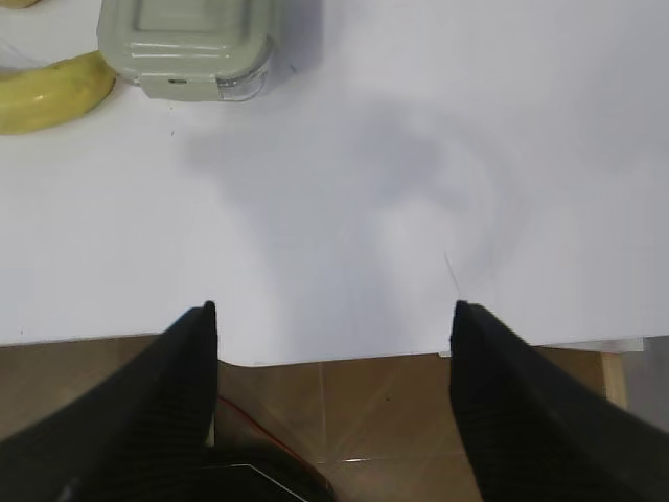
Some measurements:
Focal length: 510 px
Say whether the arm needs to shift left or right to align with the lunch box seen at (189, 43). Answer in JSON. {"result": "left"}
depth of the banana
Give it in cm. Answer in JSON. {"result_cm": 32.0}
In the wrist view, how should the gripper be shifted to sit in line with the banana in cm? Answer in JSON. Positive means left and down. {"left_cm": 16.8, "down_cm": -2.1}
